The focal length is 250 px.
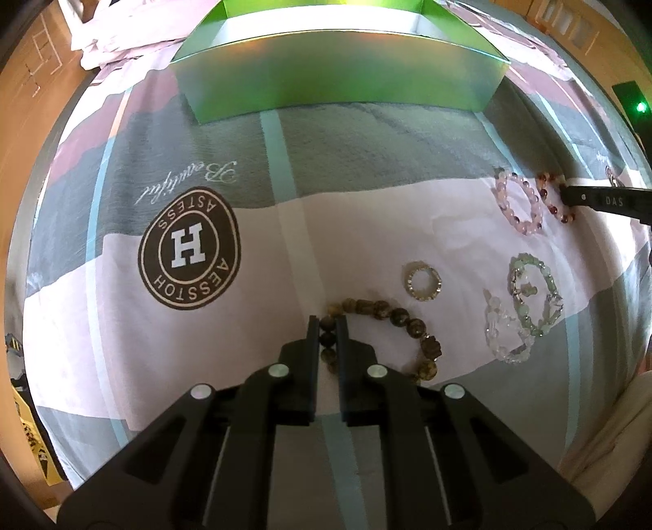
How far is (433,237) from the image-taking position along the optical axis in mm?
150

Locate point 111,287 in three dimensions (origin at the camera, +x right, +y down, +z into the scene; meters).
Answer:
(-0.149, 0.020, 0.126)

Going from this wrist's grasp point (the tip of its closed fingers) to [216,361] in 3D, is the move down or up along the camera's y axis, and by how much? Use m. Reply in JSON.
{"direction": "down", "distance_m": 0.025}

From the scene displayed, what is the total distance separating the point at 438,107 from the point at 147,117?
0.29 metres

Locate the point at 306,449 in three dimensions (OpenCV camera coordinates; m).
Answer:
(-0.011, 0.109, 0.114)

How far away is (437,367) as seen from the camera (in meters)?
0.13

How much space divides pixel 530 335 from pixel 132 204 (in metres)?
0.32

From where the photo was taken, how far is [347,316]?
13.6cm

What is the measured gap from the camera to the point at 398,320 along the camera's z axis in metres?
0.13

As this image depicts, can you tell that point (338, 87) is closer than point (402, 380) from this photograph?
No

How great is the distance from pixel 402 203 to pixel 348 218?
0.04 metres

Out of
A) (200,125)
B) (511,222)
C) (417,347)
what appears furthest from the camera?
(200,125)

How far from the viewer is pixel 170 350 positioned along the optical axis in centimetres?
12.7

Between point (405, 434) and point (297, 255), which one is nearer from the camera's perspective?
point (405, 434)

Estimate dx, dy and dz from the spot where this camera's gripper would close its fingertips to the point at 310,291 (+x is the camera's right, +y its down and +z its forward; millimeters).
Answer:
(-8, -17, 9)

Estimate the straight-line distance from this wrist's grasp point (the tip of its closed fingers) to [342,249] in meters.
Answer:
0.04

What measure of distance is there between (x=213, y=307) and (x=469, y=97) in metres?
0.27

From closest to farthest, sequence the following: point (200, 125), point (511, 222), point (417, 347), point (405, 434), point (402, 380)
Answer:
point (405, 434)
point (402, 380)
point (417, 347)
point (511, 222)
point (200, 125)

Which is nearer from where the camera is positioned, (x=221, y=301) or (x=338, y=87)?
(x=221, y=301)

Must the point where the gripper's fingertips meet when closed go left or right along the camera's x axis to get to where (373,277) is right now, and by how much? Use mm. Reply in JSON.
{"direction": "right", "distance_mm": 28}

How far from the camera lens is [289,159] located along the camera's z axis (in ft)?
0.54

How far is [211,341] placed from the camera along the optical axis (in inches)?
5.14

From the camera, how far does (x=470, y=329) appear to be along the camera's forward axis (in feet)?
0.44

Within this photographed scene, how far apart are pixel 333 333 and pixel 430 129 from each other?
0.18m

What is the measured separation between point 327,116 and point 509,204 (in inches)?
6.39

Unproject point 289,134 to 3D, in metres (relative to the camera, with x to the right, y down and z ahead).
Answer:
(-0.028, -0.094, 0.171)

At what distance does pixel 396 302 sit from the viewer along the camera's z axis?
0.455 ft
